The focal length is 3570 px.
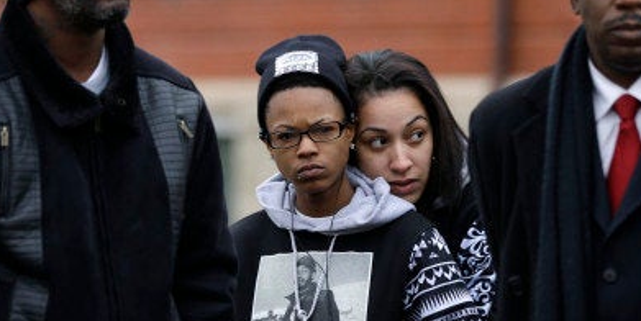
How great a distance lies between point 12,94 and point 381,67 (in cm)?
229

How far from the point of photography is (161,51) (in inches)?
1199

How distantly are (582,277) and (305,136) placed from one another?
61.7 inches

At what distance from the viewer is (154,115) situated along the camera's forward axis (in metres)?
8.13

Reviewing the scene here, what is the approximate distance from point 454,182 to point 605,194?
196cm

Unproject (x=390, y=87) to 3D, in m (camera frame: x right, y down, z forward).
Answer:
(0.19, -0.20, 9.85)

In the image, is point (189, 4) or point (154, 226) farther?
point (189, 4)

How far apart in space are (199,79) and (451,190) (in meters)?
20.4

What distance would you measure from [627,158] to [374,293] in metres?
1.21

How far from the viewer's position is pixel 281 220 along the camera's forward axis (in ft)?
30.9

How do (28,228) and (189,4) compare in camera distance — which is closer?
(28,228)

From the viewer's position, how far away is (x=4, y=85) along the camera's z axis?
773 cm

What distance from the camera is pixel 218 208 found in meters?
8.42

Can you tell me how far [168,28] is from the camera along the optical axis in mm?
30370

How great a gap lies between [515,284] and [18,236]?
1.26 m

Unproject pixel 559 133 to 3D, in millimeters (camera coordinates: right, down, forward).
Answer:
(545, -62, 8134)

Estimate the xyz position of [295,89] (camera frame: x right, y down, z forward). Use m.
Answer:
(-0.06, -0.19, 9.38)

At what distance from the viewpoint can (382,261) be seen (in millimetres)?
9157

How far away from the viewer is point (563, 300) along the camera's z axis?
7.95 meters

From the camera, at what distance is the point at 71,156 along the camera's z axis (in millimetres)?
7782

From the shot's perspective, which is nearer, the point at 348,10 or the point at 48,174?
the point at 48,174
